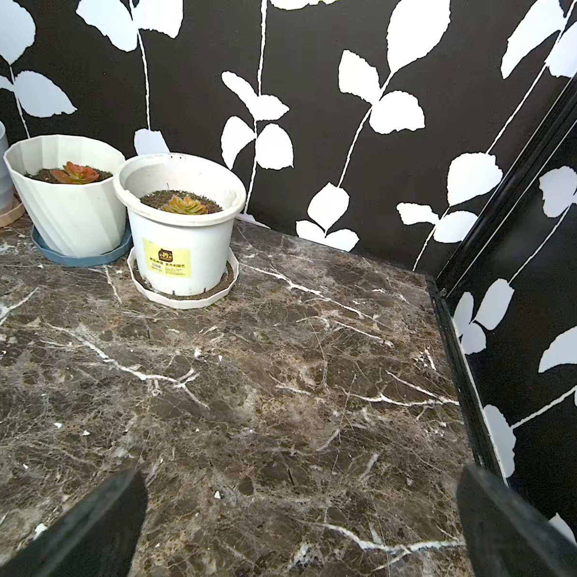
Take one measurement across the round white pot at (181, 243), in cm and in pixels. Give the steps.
Real size ≈ 15.2 cm
Opposite edges: (132, 235), (244, 202)
Size in pixels = √((244 - 132)² + (235 - 202)²) = 117 px
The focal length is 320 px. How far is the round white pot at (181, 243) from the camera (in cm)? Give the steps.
Distance from the camera = focal length · real size / size in pixels = 320 · 15.2 / 117 = 41.6 cm
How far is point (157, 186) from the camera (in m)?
0.495
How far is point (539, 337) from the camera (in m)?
0.484
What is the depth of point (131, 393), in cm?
37.2
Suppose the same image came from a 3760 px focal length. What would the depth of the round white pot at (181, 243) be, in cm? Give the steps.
Distance from the camera = focal length · real size / size in pixels = 3760 · 15.2 / 117 = 488.5 cm
